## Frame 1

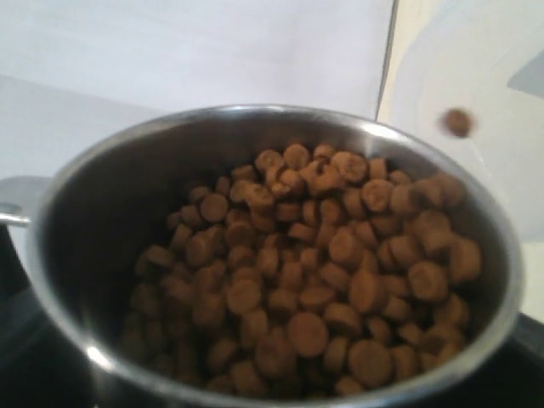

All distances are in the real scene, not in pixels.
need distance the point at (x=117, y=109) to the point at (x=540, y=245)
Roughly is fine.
11 in
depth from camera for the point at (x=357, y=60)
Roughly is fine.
15 in
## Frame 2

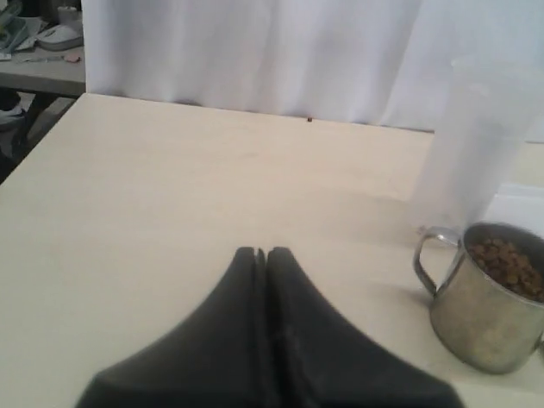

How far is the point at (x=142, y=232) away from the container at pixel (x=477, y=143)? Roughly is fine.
12 in
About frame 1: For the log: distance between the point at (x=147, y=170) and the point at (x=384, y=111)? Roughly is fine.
12 in
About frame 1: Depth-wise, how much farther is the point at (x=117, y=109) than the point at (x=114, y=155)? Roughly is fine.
7 in
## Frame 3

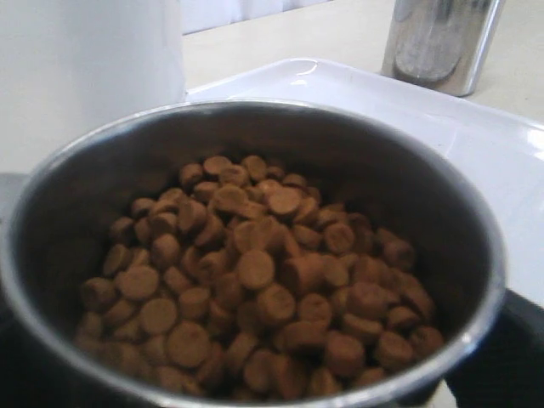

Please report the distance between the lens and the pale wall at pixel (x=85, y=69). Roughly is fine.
5 in
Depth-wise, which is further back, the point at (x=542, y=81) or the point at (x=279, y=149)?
the point at (x=542, y=81)
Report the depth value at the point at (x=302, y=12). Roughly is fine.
22 in
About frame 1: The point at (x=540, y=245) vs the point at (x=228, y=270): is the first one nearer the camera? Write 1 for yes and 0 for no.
0
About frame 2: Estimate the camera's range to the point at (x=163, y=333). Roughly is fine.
13 in
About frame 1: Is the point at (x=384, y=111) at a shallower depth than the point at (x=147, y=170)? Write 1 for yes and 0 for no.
0
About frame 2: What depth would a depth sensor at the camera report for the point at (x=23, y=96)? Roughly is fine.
33 in
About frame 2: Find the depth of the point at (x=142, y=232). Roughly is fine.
16 in
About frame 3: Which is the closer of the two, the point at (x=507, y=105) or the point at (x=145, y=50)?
the point at (x=145, y=50)
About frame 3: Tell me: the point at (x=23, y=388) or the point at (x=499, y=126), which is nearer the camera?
the point at (x=23, y=388)
